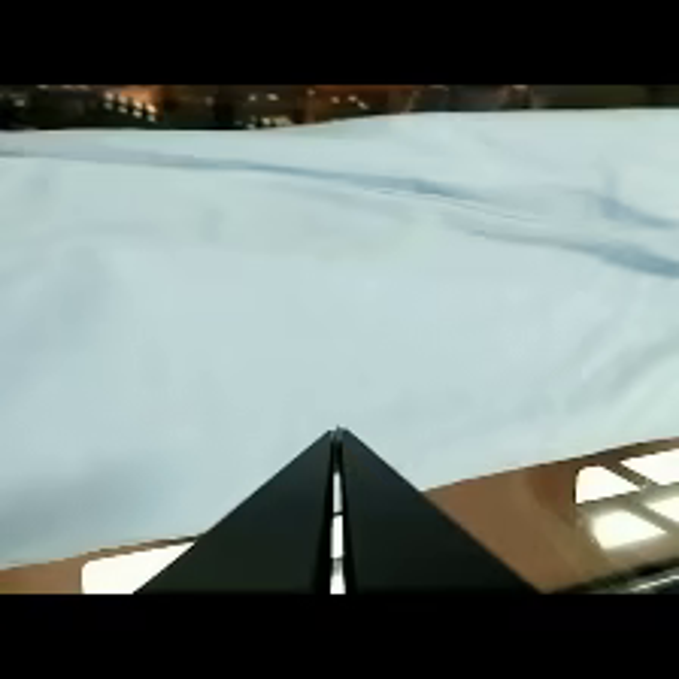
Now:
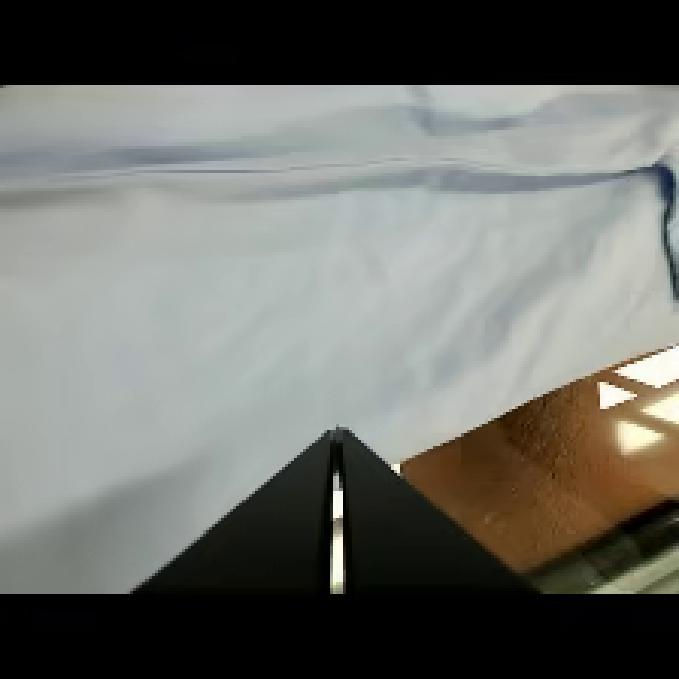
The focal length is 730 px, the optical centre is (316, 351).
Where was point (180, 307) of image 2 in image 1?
[418, 302]
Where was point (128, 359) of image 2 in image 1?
[373, 333]
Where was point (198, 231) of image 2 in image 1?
[445, 246]
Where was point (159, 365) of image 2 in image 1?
[392, 343]
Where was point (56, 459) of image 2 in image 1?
[304, 400]
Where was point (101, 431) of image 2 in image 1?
[340, 386]
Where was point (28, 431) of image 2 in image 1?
[293, 374]
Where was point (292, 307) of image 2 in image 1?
[492, 320]
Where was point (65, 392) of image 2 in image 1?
[325, 349]
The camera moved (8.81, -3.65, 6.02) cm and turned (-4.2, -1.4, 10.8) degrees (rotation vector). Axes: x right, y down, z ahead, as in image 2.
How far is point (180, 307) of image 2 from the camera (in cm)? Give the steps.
Same point in image 1: (418, 302)
Lens distortion: small
Without the rotation = (418, 302) rotated by (4.2, 1.4, -10.8) degrees = (421, 228)
Shift in x = 421 − 180 = 241 px
Pixels from centre = 421 − 316 = 105 px
Depth = (focal length × move right − pixels from centre × move ahead) / shift = (730 × 8.81 − 105 × 6.02) / 241 = (6431.3 − 632.1) / 241 = 5799.2 / 241 = 24.1 cm
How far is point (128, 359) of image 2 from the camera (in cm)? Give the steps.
Same point in image 1: (373, 333)
Lens distortion: small
Without the rotation = (373, 333) rotated by (4.2, 1.4, -10.8) degrees = (382, 267)
Shift in x = 382 − 128 = 254 px
Pixels from centre = 382 − 316 = 66 px
Depth = (focal length × move right − pixels from centre × move ahead) / shift = (730 × 8.81 − 66 × 6.02) / 254 = (6431.3 − 397.32) / 254 = 6033.98 / 254 = 23.8 cm
